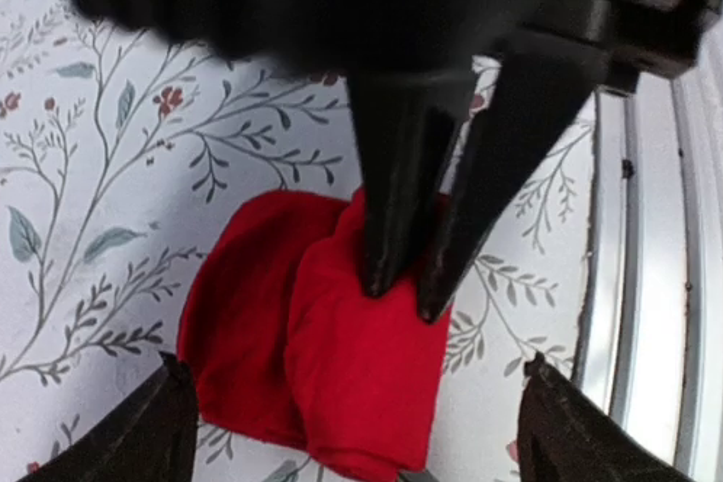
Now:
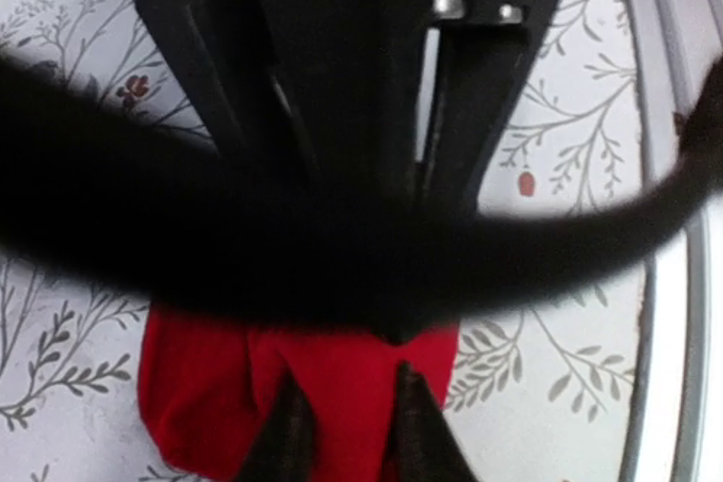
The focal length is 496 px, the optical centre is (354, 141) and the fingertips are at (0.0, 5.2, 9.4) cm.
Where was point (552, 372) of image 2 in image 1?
[508, 354]
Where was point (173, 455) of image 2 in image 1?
[207, 408]
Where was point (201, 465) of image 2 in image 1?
[228, 418]
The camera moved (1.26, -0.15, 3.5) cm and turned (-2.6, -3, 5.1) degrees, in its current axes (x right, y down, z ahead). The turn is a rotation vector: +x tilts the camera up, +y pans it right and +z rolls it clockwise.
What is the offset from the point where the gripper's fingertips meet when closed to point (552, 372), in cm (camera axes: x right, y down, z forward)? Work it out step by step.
Match in image 1: (508, 354)
Lens distortion: too large to triangulate
Estimated depth ≈ 10.9 cm
Right of the camera ≈ 5.0 cm
Down from the camera ≈ 5.8 cm
Offset = (right, down, depth) - fingertips = (5.0, 5.8, 10.9) - (0.0, 5.2, 9.4) = (5.0, 0.6, 1.5) cm
Between the fingers? maybe
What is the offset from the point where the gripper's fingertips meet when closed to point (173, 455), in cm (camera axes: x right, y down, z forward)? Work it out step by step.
Match in image 1: (207, 408)
Lens distortion: too large to triangulate
Estimated depth ≈ 9.5 cm
Right of the camera ≈ -4.2 cm
Down from the camera ≈ 7.3 cm
Offset = (right, down, depth) - fingertips = (-4.2, 7.3, 9.5) - (0.0, 5.2, 9.4) = (-4.2, 2.1, 0.1) cm
Between the fingers? no
